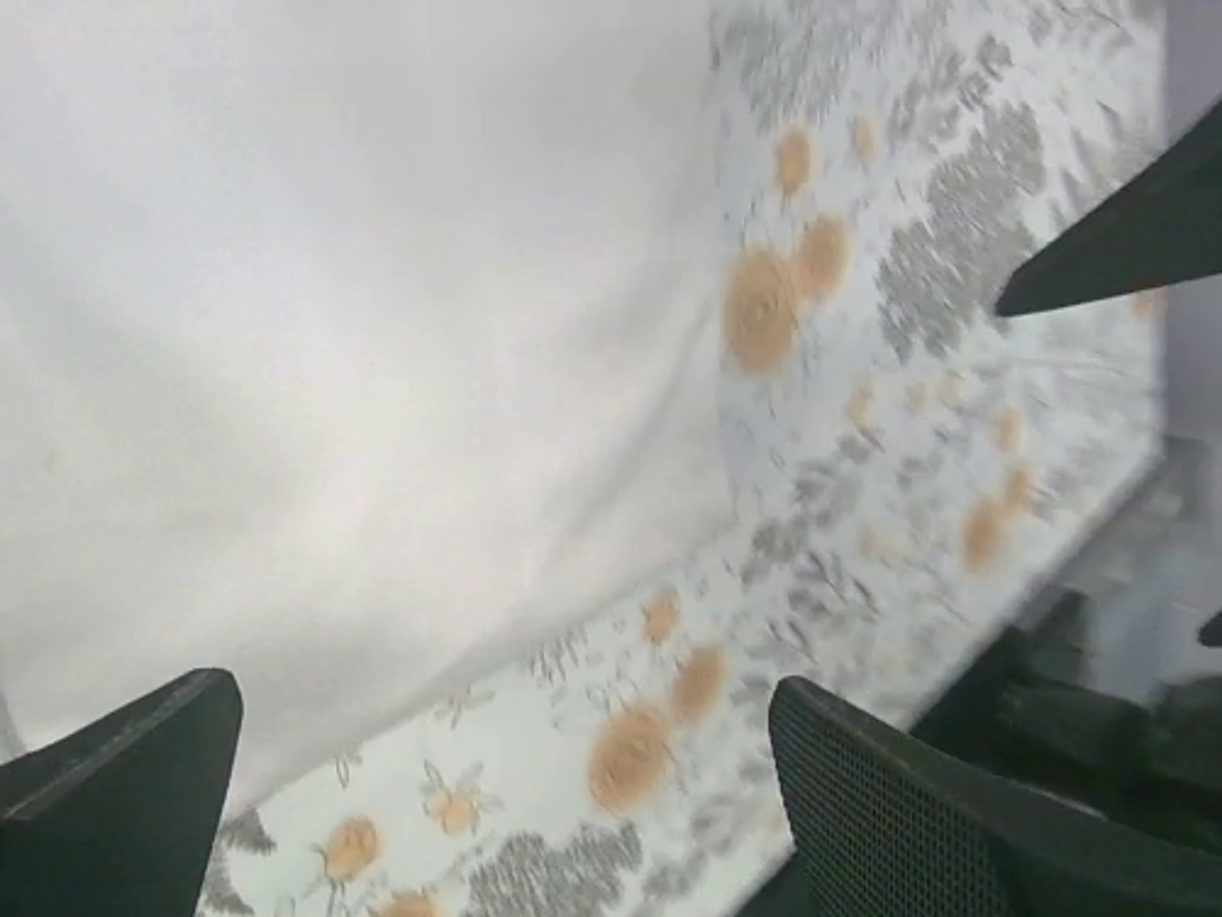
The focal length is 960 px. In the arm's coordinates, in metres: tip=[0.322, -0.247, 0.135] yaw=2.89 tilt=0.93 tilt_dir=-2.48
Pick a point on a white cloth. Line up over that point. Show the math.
White cloth: pixel (267, 335)
Going straight down, the gripper lands at: (201, 582)
Offset right in the image ≈ 0.019 m
Offset up in the image ≈ 0.061 m
Image right, in the arm's axes = (cos(yaw), sin(yaw)) = (cos(2.89), sin(2.89)) = (-0.969, 0.249)
Image up, in the arm's axes = (-sin(yaw), cos(yaw)) = (-0.249, -0.969)
Move = offset right × image right + offset up × image up = 0.019 × (-0.969, 0.249) + 0.061 × (-0.249, -0.969) = (-0.034, -0.054) m
New position = tip + move = (0.322, -0.247) + (-0.034, -0.054) = (0.288, -0.301) m
Length of the move = √((-0.034)² + (-0.054)²) = 0.064 m
Lined up before moving (within 0.02 m)? 0.064 ≥ 0.02, so no
